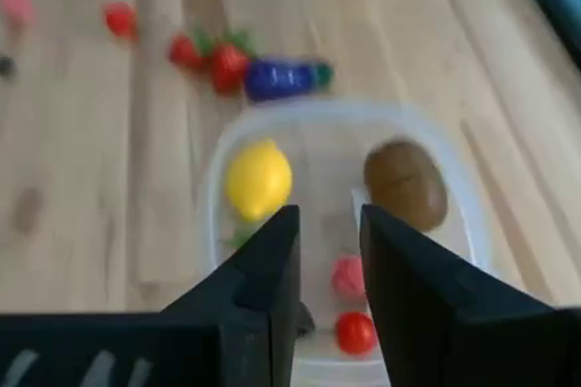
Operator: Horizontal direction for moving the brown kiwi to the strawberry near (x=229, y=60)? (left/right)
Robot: left
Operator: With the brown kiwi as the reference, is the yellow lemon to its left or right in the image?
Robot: left
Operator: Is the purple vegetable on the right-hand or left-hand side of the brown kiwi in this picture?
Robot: left
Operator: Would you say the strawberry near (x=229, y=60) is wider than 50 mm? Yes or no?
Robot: no
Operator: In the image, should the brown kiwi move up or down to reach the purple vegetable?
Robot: up
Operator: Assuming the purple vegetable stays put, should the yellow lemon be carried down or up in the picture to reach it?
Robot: up
